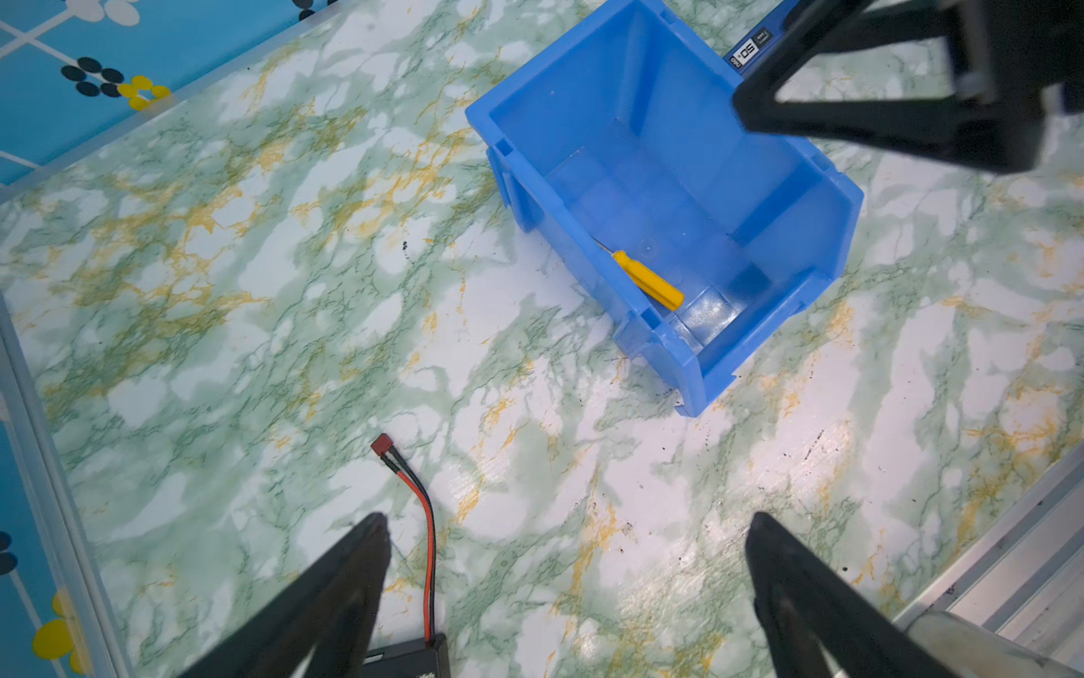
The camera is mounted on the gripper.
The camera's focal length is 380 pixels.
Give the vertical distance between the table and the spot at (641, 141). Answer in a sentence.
Measured up from the table, the spot at (641, 141) is at 0.000 meters.
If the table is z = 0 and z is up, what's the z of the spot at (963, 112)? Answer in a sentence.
The spot at (963, 112) is 0.237 meters above the table.
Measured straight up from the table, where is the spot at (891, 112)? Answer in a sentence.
The spot at (891, 112) is 0.226 meters above the table.
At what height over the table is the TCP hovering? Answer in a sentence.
The fingertips are 0.222 meters off the table.
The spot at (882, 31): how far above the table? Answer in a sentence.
Relative to the table, the height of the spot at (882, 31) is 0.207 meters.
